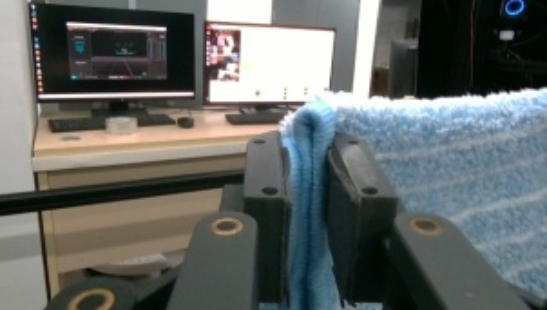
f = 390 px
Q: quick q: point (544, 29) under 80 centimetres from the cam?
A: No
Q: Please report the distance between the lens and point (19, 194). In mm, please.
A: 845 millimetres
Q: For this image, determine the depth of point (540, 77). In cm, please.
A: 129.6 centimetres
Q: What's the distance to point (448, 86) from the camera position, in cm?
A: 142.1 centimetres
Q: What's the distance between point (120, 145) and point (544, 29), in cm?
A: 143.2 centimetres
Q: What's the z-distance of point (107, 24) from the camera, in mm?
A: 1474 millimetres
